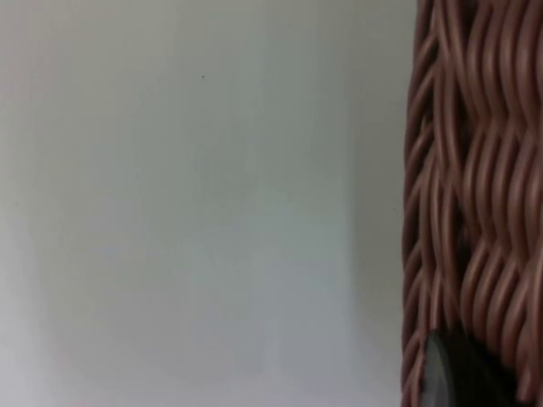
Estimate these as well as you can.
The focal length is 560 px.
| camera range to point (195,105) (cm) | 23.9 |
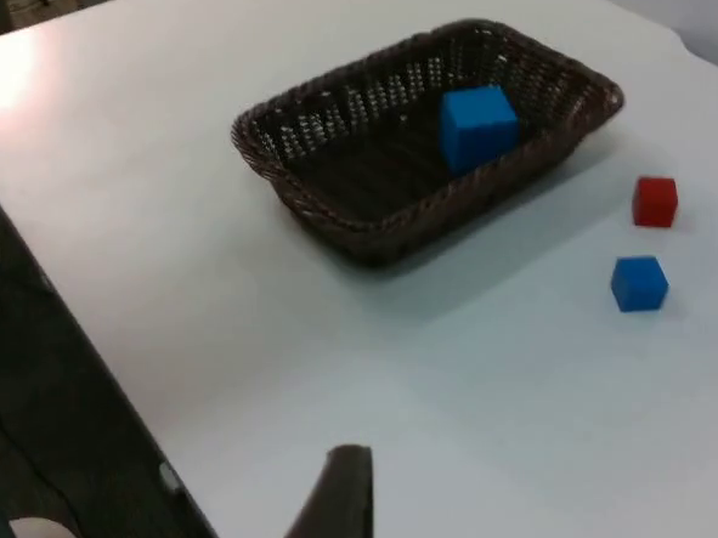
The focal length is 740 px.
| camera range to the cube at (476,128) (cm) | 59.8 |
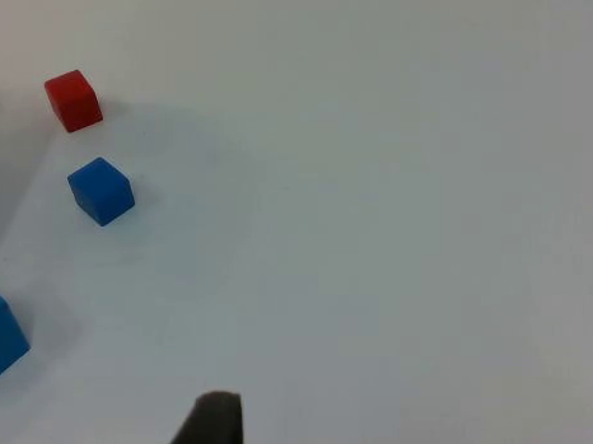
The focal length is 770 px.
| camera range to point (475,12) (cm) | 67.6 |
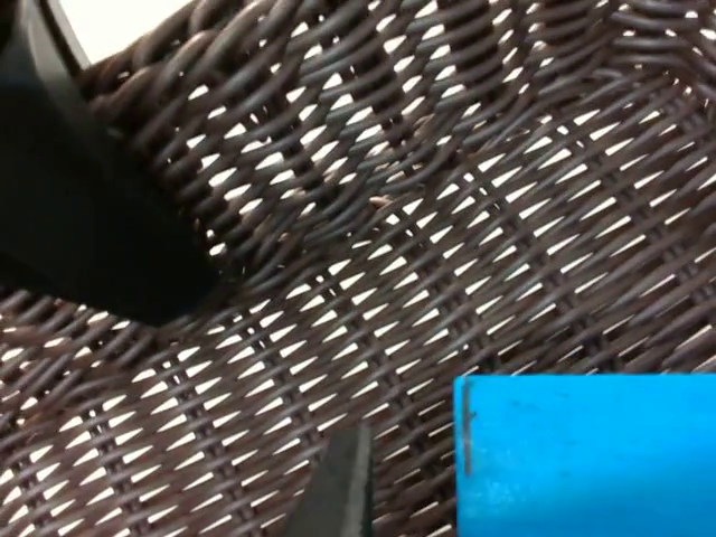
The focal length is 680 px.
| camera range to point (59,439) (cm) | 19.1 |
